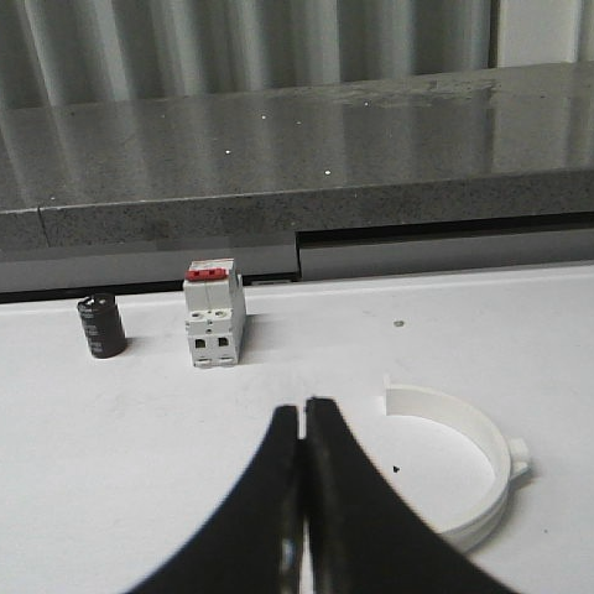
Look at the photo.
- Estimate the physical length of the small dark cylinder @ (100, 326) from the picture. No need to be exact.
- Approx. 5 centimetres.
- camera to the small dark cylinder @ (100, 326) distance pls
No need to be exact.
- Approx. 49 centimetres.
